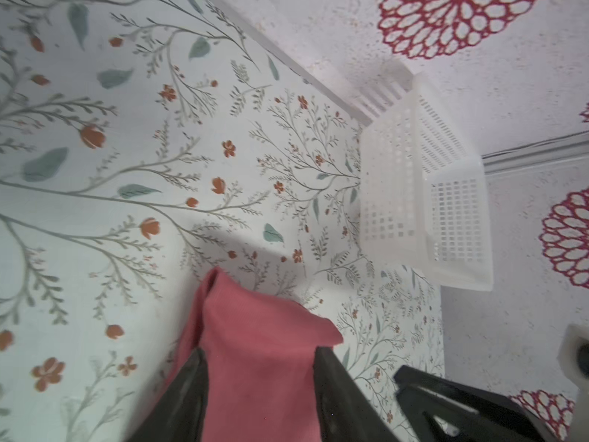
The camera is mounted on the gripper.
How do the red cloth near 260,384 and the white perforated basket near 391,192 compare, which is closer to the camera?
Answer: the red cloth
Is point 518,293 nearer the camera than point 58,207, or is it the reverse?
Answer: point 58,207
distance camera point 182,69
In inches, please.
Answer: 8.7 inches
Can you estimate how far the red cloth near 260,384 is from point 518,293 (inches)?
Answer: 24.8 inches
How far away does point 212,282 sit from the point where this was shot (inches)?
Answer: 8.2 inches
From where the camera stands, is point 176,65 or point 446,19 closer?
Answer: point 176,65
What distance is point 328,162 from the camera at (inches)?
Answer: 14.6 inches
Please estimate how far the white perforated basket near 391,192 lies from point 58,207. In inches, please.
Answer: 13.9 inches
